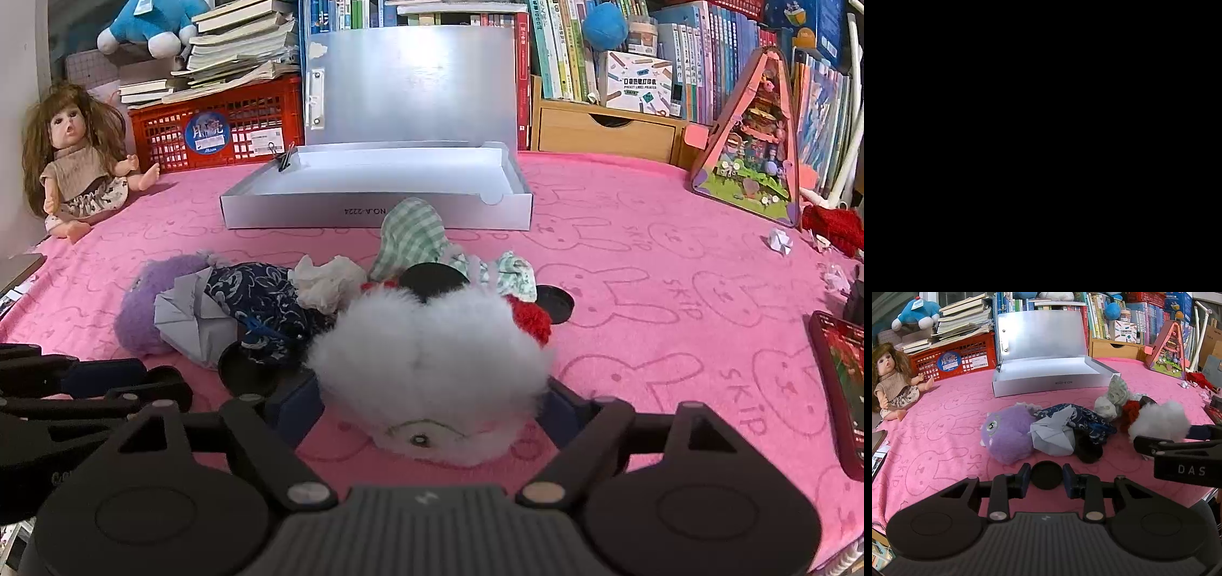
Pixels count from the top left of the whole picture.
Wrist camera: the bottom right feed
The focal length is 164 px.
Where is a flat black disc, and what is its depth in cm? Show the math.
Pixel: (1047, 474)
Edges: (1046, 460), (1046, 490)
Size in the image = 490 - 460 = 30 px
Actual size ≈ 3.0 cm
Distance = focal length × actual size / size in the image = 164 × 3.0 / 30 = 16.4 cm
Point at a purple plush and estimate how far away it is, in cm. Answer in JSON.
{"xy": [1007, 435], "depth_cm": 17.8}
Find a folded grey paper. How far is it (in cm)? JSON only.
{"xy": [1052, 437], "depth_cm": 16.6}
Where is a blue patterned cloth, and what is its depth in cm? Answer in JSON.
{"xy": [1081, 420], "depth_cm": 18.4}
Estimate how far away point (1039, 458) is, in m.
0.188
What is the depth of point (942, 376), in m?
0.524
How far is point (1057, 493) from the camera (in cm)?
15.3
